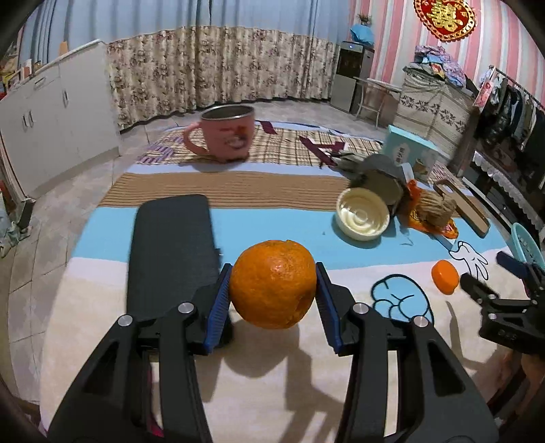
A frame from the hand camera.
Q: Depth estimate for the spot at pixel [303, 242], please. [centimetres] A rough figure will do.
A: 20 cm
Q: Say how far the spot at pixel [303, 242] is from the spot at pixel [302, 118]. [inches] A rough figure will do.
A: 82 in
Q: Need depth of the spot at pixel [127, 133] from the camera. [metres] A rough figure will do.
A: 1.55 m
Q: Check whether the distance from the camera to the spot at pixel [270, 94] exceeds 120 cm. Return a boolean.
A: True
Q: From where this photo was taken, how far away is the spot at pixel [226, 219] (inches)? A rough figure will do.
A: 8 in
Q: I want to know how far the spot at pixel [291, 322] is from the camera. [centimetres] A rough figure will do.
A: 10 cm
